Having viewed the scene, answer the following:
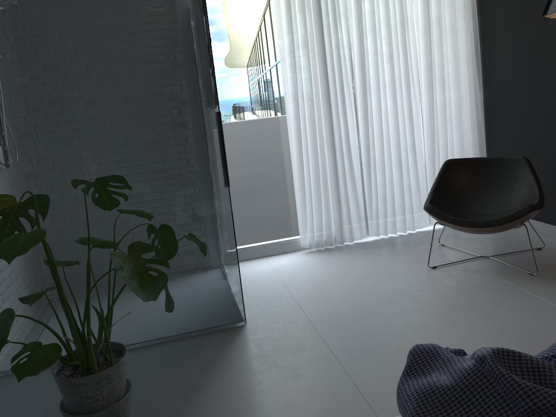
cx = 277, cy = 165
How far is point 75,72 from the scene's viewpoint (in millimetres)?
2519

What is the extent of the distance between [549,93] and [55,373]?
366 cm

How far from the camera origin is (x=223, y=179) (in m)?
2.75

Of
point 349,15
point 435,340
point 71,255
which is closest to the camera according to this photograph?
point 435,340

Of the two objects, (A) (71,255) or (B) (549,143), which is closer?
(A) (71,255)

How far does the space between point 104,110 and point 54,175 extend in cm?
43

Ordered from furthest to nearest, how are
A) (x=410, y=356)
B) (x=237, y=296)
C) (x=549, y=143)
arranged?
(x=549, y=143) → (x=237, y=296) → (x=410, y=356)

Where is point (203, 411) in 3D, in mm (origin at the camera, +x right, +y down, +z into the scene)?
(-320, 1063, 2071)

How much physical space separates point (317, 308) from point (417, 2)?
2723 millimetres

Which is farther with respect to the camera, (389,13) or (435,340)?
(389,13)

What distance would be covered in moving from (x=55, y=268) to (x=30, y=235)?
24cm

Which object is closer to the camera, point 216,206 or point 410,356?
point 410,356

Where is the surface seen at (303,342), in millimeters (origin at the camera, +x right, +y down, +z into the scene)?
(135, 947, 2570)

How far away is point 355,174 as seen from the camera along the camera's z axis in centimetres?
416

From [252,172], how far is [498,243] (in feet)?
6.70

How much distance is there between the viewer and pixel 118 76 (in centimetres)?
257

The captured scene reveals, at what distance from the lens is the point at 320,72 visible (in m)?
4.01

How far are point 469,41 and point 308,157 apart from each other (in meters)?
1.77

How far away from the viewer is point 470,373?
3.56 feet

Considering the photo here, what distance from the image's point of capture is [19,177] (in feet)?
8.23

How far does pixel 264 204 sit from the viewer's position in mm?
4118

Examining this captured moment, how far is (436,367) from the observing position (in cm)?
118

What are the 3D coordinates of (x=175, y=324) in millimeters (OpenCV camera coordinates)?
(-594, 920, 2770)
